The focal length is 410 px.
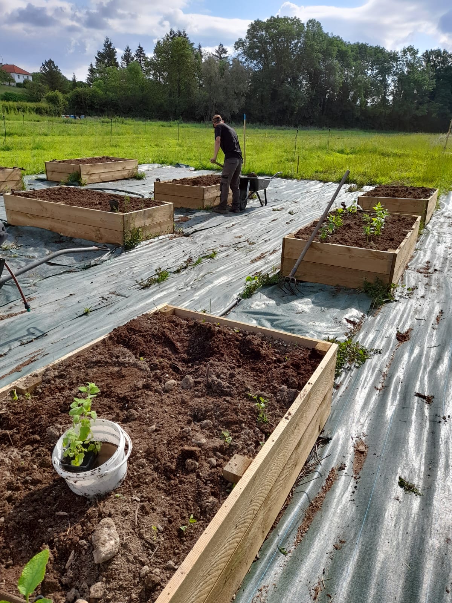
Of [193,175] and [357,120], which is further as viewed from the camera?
[357,120]

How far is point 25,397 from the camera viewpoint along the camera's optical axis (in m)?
2.33

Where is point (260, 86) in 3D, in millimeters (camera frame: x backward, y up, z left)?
(-49406, 25973, -4173)

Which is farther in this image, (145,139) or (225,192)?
(145,139)

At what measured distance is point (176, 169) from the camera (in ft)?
44.3

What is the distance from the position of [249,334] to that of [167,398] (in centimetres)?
82

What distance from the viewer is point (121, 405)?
233cm

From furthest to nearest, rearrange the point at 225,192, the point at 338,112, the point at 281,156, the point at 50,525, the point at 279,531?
the point at 338,112 → the point at 281,156 → the point at 225,192 → the point at 279,531 → the point at 50,525

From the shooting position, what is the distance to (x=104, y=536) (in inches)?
60.1

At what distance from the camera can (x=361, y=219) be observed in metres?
6.16

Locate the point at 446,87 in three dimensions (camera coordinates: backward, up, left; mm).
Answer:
(-57156, 29941, -30891)

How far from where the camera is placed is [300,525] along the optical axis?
210 cm

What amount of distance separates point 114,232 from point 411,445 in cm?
491

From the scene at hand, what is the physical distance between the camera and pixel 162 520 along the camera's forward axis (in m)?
1.67

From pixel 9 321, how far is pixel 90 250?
1190mm

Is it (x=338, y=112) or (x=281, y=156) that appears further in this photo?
(x=338, y=112)

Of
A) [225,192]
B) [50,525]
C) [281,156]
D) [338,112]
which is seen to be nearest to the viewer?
[50,525]

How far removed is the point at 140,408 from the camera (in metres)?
2.29

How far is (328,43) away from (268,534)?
2502 inches

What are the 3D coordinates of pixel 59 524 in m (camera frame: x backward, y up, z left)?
(-1.64, -0.89, 0.67)

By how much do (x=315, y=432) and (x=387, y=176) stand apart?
11.7 meters

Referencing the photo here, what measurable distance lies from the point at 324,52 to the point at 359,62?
21.4 feet

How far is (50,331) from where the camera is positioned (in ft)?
12.8
